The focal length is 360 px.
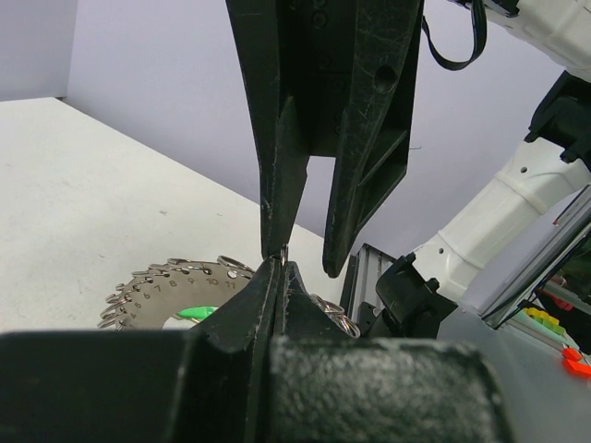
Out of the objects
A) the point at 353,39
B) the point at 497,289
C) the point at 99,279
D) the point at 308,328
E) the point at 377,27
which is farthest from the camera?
the point at 497,289

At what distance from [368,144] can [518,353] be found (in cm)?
72.6

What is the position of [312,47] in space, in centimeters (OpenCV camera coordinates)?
(0.8, -7.8, 15.7)

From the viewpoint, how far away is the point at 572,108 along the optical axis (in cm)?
35.5

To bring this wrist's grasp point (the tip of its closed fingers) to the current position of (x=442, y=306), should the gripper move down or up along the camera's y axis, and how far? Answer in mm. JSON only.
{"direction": "down", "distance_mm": 77}

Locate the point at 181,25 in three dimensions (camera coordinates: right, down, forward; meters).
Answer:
(-0.214, -0.383, 0.687)

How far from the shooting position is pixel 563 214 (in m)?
0.647

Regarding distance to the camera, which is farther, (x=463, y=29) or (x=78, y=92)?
(x=78, y=92)

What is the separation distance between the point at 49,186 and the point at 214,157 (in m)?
0.330

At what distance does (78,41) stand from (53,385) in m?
0.924

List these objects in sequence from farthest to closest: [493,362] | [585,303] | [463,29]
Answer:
1. [585,303]
2. [493,362]
3. [463,29]

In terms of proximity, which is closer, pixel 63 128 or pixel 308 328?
pixel 308 328

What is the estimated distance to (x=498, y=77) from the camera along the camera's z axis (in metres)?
0.597

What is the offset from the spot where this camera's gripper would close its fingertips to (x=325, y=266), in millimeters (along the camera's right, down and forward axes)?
(19, 0, 5)

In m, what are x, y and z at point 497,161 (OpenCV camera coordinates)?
(0.368, -0.117, 0.651)

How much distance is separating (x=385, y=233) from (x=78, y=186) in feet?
1.854

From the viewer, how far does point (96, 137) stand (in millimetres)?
690

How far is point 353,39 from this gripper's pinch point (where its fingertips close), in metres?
0.100

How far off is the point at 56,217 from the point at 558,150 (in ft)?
1.943

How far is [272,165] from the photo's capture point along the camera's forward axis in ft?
0.499

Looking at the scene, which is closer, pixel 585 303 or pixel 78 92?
pixel 78 92

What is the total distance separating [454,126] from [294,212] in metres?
0.577

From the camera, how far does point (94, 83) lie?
0.777 meters

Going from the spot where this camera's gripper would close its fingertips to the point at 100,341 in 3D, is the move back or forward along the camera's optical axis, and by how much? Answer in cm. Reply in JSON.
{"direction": "back", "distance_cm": 11.5}

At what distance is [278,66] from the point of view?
0.482ft

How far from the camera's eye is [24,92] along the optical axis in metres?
0.711

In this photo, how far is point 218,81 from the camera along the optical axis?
71.3 cm
